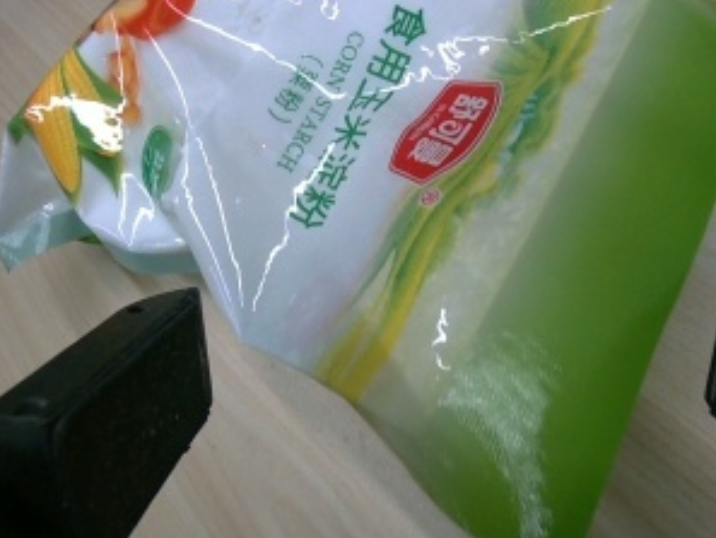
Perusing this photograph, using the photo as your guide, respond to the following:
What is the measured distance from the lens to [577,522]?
87 mm

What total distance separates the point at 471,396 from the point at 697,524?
0.232ft

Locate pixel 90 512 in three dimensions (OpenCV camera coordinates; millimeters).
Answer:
(-31, 29, 64)

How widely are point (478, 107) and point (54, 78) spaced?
0.412 ft

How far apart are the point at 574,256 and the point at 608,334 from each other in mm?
16

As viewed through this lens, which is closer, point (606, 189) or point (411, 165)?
point (606, 189)

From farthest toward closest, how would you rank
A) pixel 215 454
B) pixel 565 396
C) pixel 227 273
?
1. pixel 215 454
2. pixel 227 273
3. pixel 565 396

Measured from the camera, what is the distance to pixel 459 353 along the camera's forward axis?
0.319ft

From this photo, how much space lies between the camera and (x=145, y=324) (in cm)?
8.1

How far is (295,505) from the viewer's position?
0.154 m

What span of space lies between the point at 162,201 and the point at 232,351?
2.15 inches

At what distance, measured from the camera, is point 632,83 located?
110 millimetres

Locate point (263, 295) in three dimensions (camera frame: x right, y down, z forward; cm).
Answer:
(-2.3, 0.7, 13.3)

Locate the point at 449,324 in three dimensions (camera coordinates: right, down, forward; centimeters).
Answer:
(1.8, 1.1, 10.1)

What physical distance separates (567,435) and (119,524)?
0.231 feet

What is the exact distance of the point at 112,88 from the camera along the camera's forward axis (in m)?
0.159

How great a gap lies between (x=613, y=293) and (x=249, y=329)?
8.4 centimetres

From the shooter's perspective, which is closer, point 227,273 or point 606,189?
point 606,189

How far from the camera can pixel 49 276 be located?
0.222 m

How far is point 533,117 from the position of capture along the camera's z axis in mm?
117

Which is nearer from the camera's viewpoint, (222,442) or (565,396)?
(565,396)

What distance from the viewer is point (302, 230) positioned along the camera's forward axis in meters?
0.136

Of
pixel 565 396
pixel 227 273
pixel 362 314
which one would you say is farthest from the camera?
pixel 227 273
